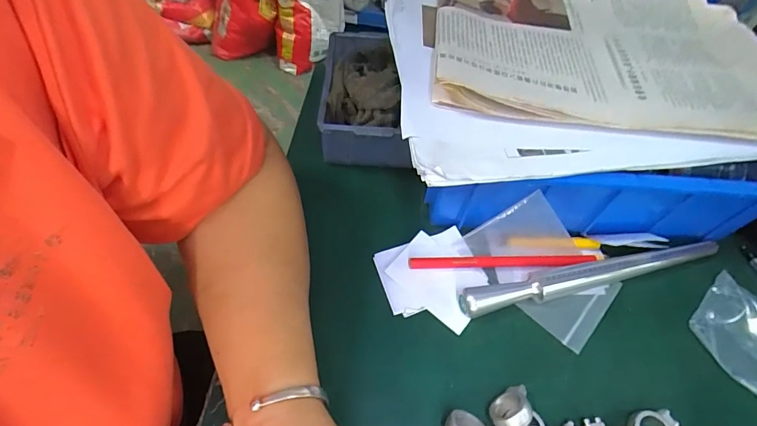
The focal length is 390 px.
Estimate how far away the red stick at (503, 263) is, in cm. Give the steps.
Edge pixels: (408, 263), (595, 260)
Real size ~ 15.3 cm
Apparent size = sqrt((595 - 408)**2 + (263 - 260)**2) = 187 px
Distance from the camera = focal length * real size / apparent size = 390 * 15.3 / 187 = 31.9 cm
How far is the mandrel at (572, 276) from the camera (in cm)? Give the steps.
Edge pixels: (459, 306), (718, 245)
Real size ~ 21.4 cm
Apparent size = sqrt((718 - 459)**2 + (306 - 245)**2) = 266 px
Distance from the camera = focal length * real size / apparent size = 390 * 21.4 / 266 = 31.4 cm
